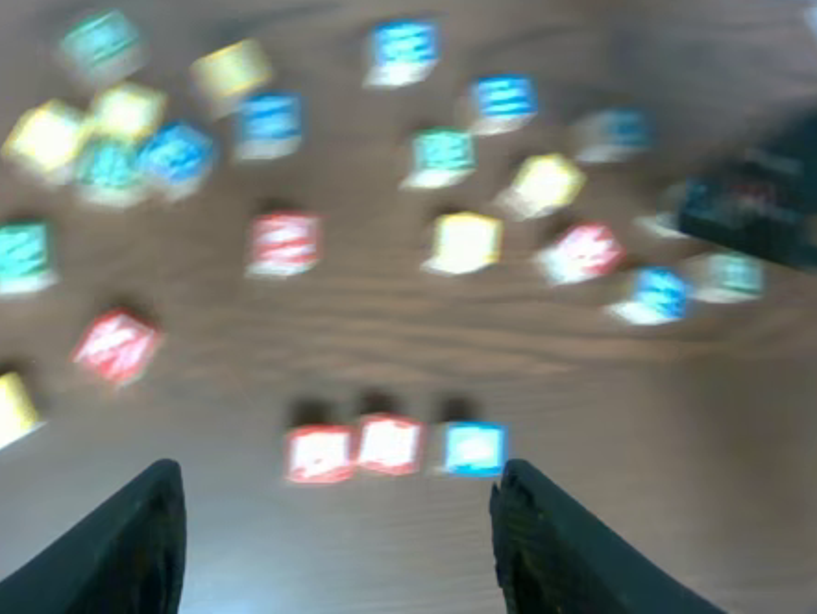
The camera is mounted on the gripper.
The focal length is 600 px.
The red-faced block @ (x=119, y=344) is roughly 1.5in across.
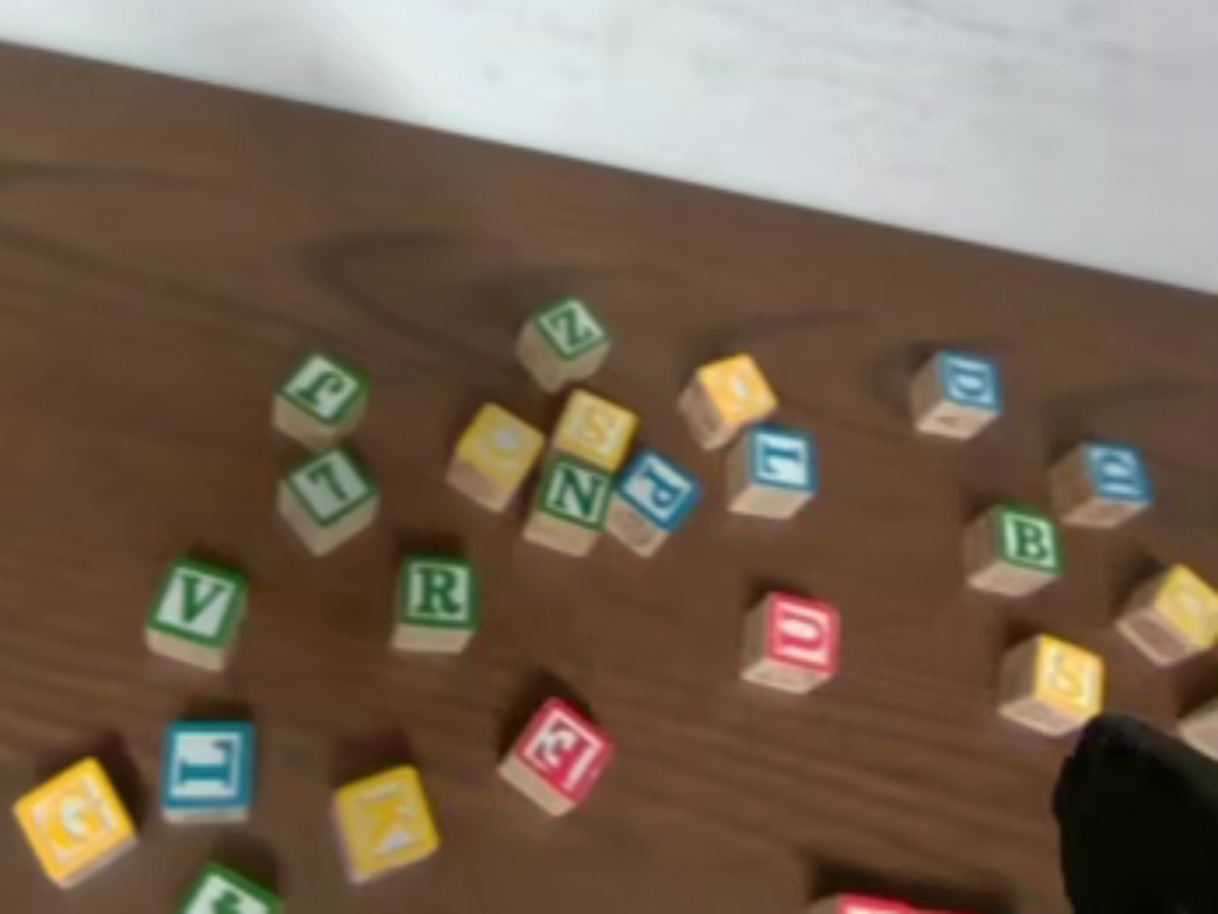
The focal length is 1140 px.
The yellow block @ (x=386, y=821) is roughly 1.3in across.
